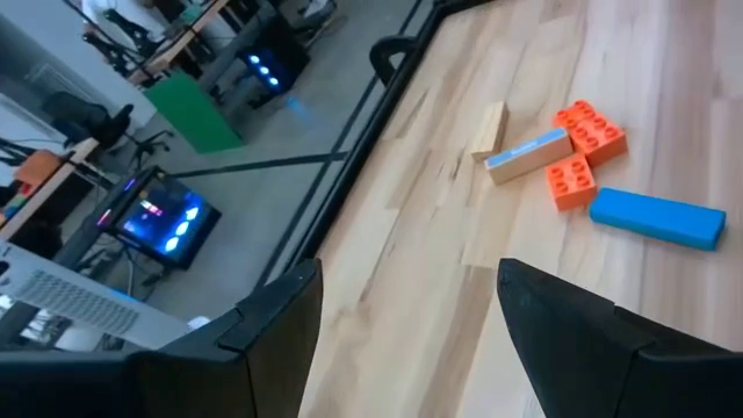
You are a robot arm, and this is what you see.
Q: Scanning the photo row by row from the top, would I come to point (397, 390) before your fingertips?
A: no
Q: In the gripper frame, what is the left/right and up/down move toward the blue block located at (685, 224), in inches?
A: right 7.6 in, down 1.4 in
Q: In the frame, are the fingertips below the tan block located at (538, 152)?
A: yes
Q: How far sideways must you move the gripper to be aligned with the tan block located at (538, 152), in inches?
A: right 5.4 in
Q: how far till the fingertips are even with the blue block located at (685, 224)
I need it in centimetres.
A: 13.1 cm
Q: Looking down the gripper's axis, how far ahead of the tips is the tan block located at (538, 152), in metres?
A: 0.243 m
